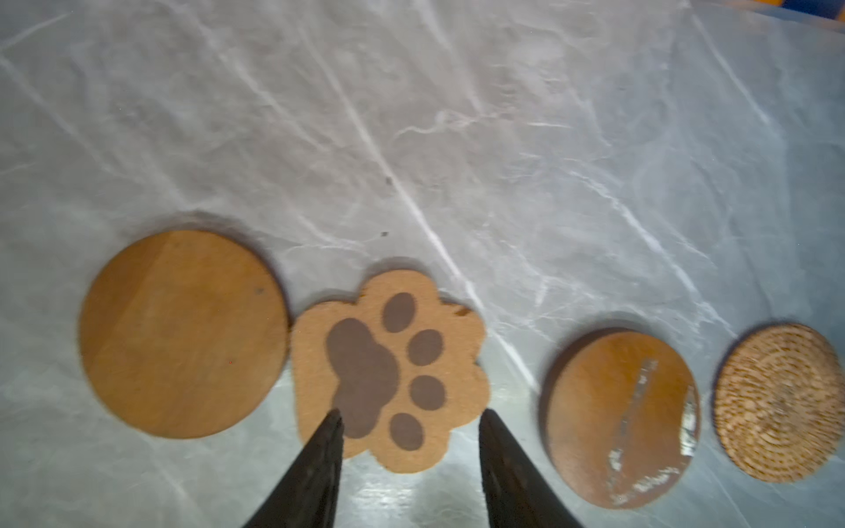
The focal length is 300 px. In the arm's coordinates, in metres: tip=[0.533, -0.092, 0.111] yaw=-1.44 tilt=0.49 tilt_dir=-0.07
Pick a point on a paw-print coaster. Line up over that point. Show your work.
Paw-print coaster: at (383, 354)
Where the gripper would land: (393, 350)
Gap right in the picture ≈ -0.006 m
Gap up in the picture ≈ -0.002 m
Picture right, in the arm's axes = (cos(yaw), sin(yaw)) = (cos(-1.44), sin(-1.44)) = (0.130, -0.991)
Picture up, in the arm's axes = (-sin(yaw), cos(yaw)) = (0.991, 0.130)
Move = gap right · picture right + gap up · picture up = -0.006 · (0.130, -0.991) + (-0.002) · (0.991, 0.130) = (-0.003, 0.006) m
Goal = tip + move = (0.533, -0.092) + (-0.003, 0.006) = (0.530, -0.086) m
Length of the move = √((-0.003)² + 0.006²) = 0.007 m
Lined up before the move (within 0.02 m)? 0.007 < 0.02, so yes
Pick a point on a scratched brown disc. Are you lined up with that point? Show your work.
Scratched brown disc: at (620, 420)
Where the gripper would land: (393, 350)
Gap right in the picture ≈ 0.147 m
Gap up in the picture ≈ -0.047 m
Picture right, in the arm's axes = (cos(yaw), sin(yaw)) = (cos(-1.44), sin(-1.44)) = (0.130, -0.991)
Picture up, in the arm's axes = (-sin(yaw), cos(yaw)) = (0.991, 0.130)
Move = gap right · picture right + gap up · picture up = 0.147 · (0.130, -0.991) + (-0.047) · (0.991, 0.130) = (-0.027, -0.152) m
Goal = tip + move = (0.533, -0.092) + (-0.027, -0.152) = (0.506, -0.244) m
Length of the move = √((-0.027)² + (-0.152)²) = 0.154 m
Lined up (within 0.02 m)? 0.154 ≥ 0.02, so no
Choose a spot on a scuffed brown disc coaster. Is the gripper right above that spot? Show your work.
Scuffed brown disc coaster: at (758, 387)
Where the gripper would land: (393, 350)
Gap right in the picture ≈ 0.258 m
Gap up in the picture ≈ -0.034 m
Picture right, in the arm's axes = (cos(yaw), sin(yaw)) = (cos(-1.44), sin(-1.44)) = (0.130, -0.991)
Picture up, in the arm's axes = (-sin(yaw), cos(yaw)) = (0.991, 0.130)
Move = gap right · picture right + gap up · picture up = 0.258 · (0.130, -0.991) + (-0.034) · (0.991, 0.130) = (0.000, -0.260) m
Goal = tip + move = (0.533, -0.092) + (0.000, -0.260) = (0.533, -0.352) m
Length of the move = √(0.000² + (-0.260)²) = 0.260 m
Lined up (within 0.02 m)? 0.260 ≥ 0.02, so no
